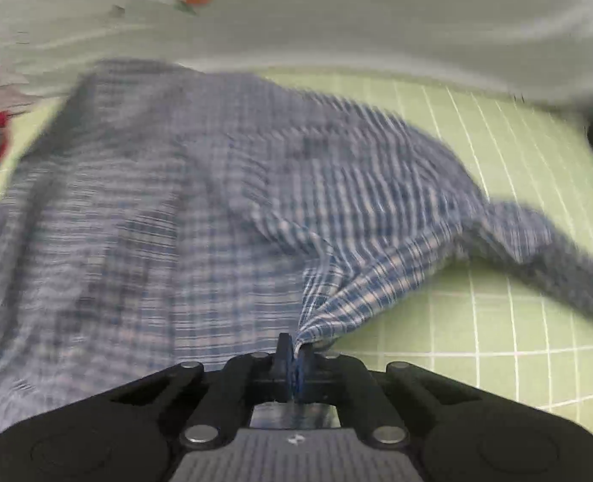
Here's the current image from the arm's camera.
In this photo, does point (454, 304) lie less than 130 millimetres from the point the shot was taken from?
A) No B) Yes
A)
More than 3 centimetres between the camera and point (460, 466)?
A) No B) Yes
B)
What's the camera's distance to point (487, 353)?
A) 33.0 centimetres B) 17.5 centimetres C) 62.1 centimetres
B)
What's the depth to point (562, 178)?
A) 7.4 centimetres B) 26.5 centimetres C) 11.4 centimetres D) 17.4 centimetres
B)
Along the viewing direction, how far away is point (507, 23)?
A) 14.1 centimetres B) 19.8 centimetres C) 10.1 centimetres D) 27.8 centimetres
D)
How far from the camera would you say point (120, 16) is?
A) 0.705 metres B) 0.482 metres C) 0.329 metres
C)
